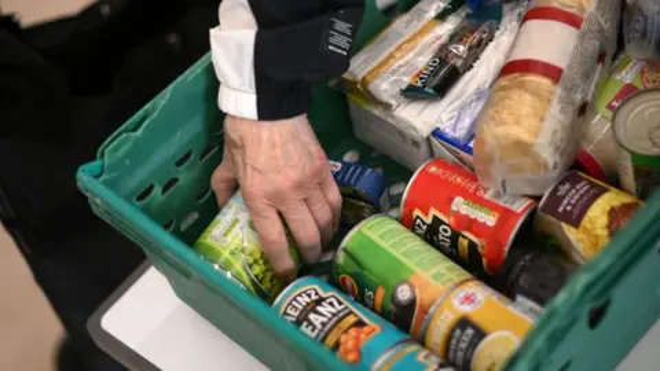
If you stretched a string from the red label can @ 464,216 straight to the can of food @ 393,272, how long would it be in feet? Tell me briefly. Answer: Somewhere around 0.3 ft.
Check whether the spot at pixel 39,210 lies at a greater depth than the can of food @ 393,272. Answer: Yep
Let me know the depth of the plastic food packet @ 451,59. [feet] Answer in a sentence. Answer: I'd estimate 4.1 ft.
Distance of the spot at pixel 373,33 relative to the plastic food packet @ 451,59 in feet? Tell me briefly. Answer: Looks like 0.3 ft.
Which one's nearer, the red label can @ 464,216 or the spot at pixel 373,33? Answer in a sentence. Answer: The nearer one is the red label can @ 464,216.
